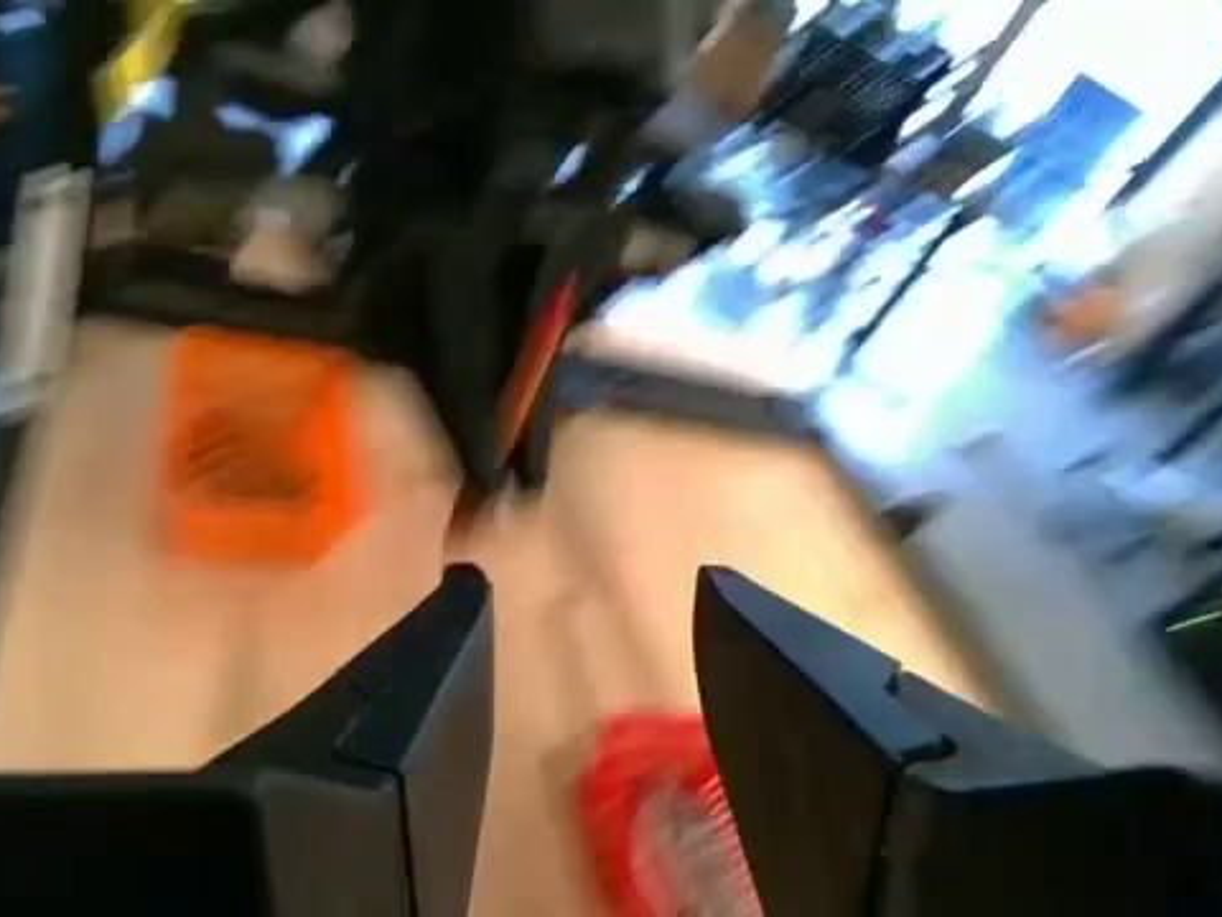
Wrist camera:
the orange basket at (286, 378) real width	123 mm.
